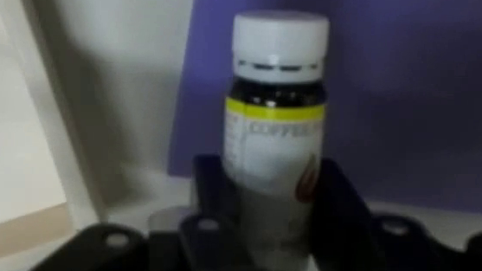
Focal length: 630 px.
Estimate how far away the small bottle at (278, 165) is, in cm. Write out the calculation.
True span: about 2.3 cm
Opposite edges: (222, 160), (318, 169)
Span in pixels = sqrt((318 - 222)^2 + (169 - 160)^2) = 96 px
Depth = focal length * true span / span in pixels = 630 * 2.3 / 96 = 15.1 cm
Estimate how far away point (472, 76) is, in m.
0.199
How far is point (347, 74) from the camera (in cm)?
19.6
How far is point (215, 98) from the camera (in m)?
0.196
